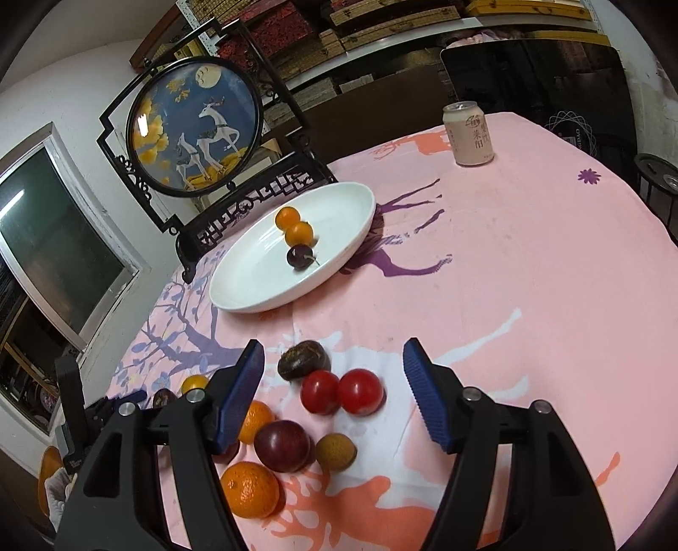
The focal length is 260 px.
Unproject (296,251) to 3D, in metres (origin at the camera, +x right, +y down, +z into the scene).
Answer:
(-0.045, -0.029, 0.298)

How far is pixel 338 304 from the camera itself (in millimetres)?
249

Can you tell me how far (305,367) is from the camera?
18.3 cm

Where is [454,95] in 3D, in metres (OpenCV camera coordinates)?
(0.488, -0.746, 0.796)

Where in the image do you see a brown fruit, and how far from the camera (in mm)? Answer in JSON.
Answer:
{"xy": [304, 360], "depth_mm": 185}

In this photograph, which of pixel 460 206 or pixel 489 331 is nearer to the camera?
pixel 489 331

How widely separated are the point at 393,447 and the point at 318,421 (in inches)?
2.38

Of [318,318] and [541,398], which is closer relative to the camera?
[541,398]

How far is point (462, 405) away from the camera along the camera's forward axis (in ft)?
0.229

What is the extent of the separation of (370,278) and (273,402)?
0.147m

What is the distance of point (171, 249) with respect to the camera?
4.259ft

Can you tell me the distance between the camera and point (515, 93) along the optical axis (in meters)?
0.650

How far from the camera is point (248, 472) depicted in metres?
0.129

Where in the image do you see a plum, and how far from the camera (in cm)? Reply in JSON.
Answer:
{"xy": [282, 446], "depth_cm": 13.6}

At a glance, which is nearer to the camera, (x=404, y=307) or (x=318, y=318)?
(x=404, y=307)

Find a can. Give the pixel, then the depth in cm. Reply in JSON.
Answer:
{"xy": [468, 134], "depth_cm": 28.5}

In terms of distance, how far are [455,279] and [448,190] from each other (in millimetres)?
153

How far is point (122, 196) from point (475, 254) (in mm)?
1559

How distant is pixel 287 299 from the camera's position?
0.250 meters

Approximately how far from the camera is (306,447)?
0.144 meters
